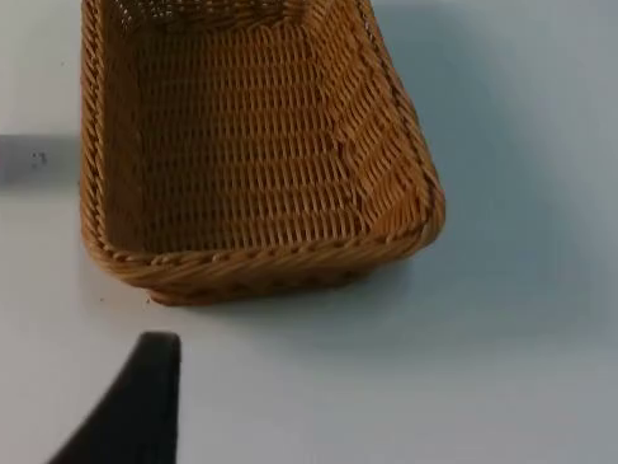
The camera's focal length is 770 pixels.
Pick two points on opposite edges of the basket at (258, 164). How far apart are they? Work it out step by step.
Physical size ≈ 20.0 cm
Edge pixels: (83, 132), (412, 110)
Size in the image = √((412 - 83)² + (132 - 110)²) = 330 px
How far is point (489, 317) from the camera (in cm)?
45.1
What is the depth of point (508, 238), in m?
0.487
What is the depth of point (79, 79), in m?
0.593
